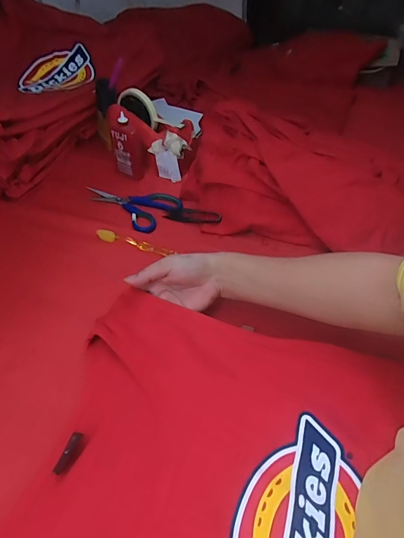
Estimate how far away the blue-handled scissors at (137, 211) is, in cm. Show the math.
Edges: (93, 198), (182, 206)
Actual size parallel to the image plane ≈ 15.7 cm
Size in pixels = √((182 − 93)² + (206 − 198)²) = 89 px
Focal length ≈ 360 px
Distance = focal length × actual size ÷ size in pixels = 360 × 15.7 ÷ 89 = 63.5 cm
